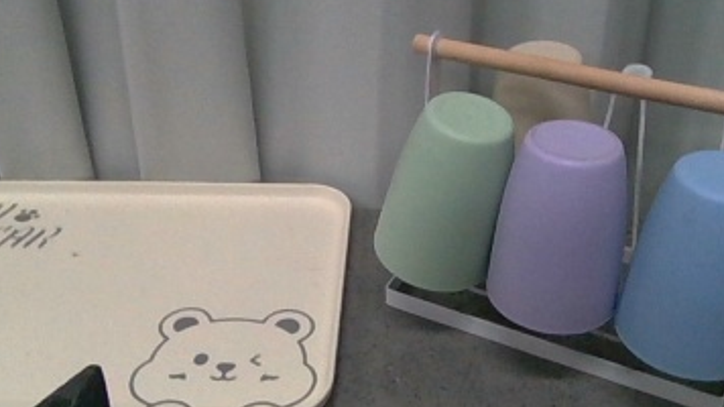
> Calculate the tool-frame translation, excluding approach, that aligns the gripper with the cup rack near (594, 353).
5.5 inches right, 10.4 inches down
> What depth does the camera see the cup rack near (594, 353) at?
Around 20.0 inches
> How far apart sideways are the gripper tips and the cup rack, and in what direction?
5.5 inches right
